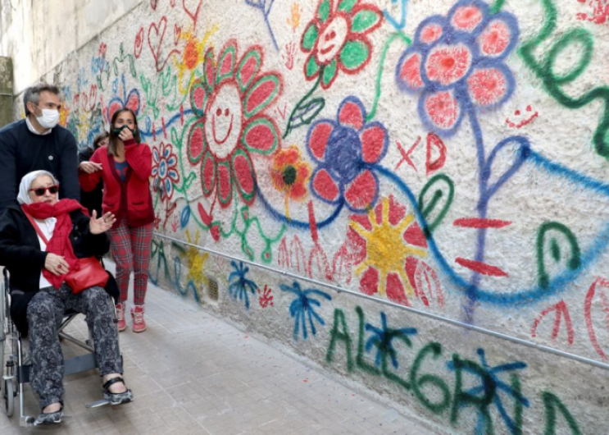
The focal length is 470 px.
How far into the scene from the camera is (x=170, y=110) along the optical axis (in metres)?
5.24

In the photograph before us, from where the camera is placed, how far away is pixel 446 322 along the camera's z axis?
2574 millimetres

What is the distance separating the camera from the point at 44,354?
2605 mm

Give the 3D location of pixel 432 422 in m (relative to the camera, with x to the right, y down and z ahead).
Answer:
(0.72, 1.15, 2.67)

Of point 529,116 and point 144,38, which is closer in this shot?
point 529,116

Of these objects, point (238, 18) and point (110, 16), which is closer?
point (238, 18)

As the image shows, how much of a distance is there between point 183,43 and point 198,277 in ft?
7.96

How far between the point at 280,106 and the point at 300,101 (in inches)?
9.7

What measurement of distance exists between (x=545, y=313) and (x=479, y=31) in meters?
1.40

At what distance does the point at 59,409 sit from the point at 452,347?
2.15m

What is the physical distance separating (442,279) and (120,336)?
2809 millimetres

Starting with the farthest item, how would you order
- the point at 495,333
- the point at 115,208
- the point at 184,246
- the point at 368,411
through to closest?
1. the point at 184,246
2. the point at 115,208
3. the point at 368,411
4. the point at 495,333

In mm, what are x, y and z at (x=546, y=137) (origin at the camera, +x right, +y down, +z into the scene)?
(1092, -361, 2141)

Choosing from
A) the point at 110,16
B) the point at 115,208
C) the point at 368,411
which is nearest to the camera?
the point at 368,411

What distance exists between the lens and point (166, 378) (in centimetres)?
326

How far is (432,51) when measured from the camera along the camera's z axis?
2580mm

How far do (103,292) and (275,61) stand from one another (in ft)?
6.87

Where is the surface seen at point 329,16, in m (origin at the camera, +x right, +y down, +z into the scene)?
(0.16, -1.34, 3.15)

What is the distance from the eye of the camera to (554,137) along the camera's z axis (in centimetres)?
212

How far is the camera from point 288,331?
145 inches

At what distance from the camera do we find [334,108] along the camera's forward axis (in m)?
3.17

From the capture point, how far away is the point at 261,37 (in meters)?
3.82
